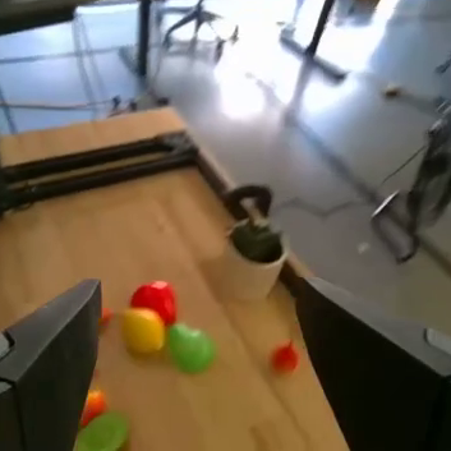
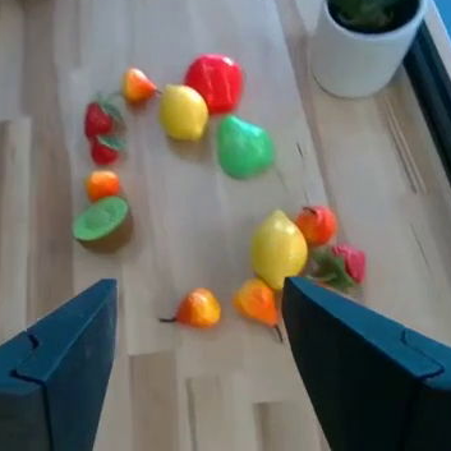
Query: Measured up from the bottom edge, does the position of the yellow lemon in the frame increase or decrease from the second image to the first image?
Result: Decrease
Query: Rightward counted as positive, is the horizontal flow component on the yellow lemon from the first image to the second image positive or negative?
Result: Positive
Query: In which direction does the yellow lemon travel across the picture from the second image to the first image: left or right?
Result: Left
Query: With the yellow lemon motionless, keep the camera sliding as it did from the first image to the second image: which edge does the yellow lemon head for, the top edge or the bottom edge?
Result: The top edge
